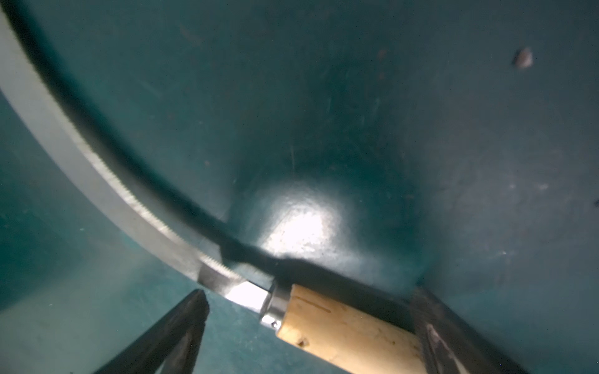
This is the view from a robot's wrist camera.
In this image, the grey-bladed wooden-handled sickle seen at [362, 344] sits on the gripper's right.
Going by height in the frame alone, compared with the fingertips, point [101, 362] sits lower.
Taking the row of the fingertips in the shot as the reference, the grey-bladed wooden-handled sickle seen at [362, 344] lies below it.
